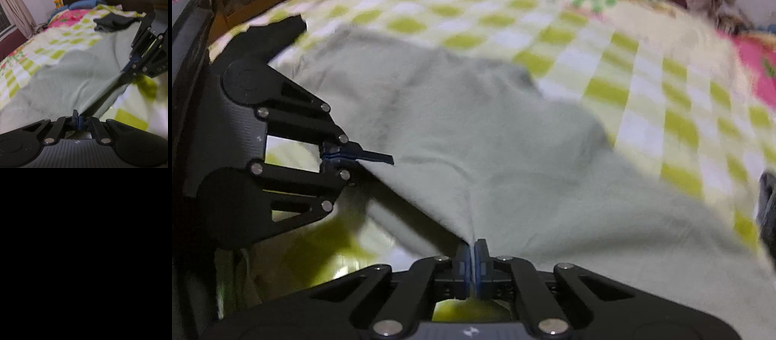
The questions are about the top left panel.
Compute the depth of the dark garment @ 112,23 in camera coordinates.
~363mm

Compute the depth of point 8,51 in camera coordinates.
~1455mm

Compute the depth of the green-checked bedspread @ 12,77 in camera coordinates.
~367mm

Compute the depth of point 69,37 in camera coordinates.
~533mm

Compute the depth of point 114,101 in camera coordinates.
~158mm

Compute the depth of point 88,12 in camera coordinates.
~666mm

